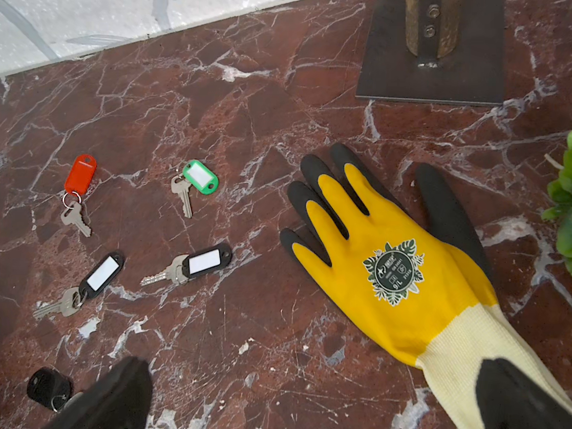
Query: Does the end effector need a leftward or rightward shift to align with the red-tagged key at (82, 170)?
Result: left
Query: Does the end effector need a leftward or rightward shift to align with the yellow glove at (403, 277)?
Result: right
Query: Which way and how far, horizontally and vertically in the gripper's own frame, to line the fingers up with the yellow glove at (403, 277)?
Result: 2.6 inches to the right and 3.5 inches down
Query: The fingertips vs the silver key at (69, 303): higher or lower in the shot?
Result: lower
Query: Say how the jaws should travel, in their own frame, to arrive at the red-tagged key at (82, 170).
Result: 10.6 inches to the left, 3.4 inches down and 11.6 inches forward
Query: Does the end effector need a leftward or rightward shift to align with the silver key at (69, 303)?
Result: left
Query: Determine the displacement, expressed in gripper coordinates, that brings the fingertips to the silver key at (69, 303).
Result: 9.4 inches to the left, 6.6 inches down and 7.3 inches forward
